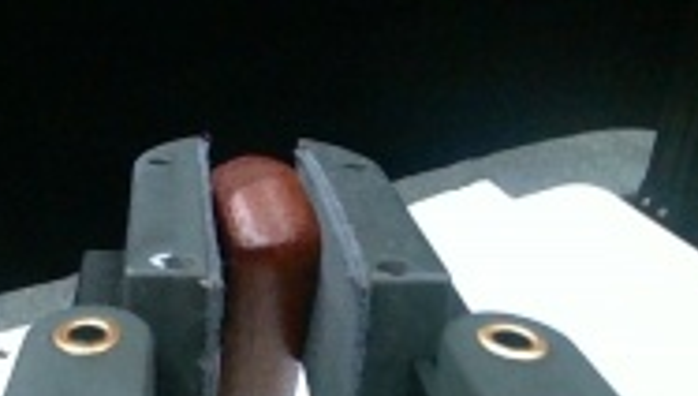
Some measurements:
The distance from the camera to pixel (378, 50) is 1.24 metres.
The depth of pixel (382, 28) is 1.23 metres.
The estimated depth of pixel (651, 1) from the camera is 1.46 metres.
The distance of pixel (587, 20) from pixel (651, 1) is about 0.12 metres.
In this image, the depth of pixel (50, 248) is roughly 1.14 metres.
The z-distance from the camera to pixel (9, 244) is 1.10 metres.
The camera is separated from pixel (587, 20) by 1.42 metres.
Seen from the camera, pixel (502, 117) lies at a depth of 1.44 metres.
